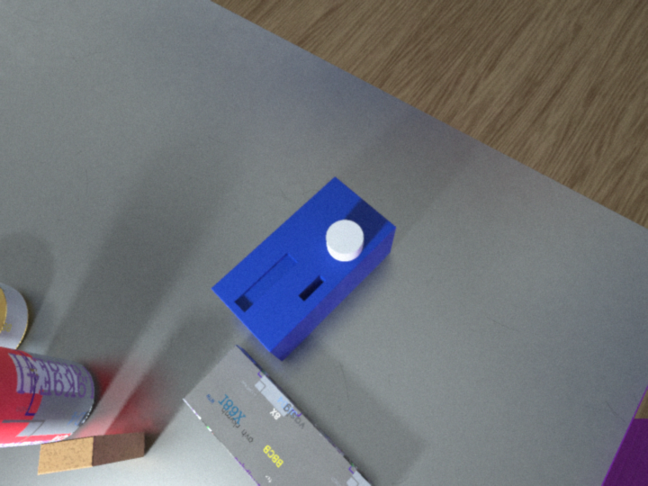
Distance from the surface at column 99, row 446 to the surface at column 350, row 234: 22.8 cm
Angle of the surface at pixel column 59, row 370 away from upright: 0 deg
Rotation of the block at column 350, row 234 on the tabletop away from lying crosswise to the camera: 45 deg
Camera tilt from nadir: 23 deg
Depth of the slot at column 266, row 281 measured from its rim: 0.4 cm
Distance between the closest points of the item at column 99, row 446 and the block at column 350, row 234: 11.8 cm
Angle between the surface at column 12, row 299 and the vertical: 0 deg
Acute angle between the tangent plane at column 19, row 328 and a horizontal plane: 90 deg
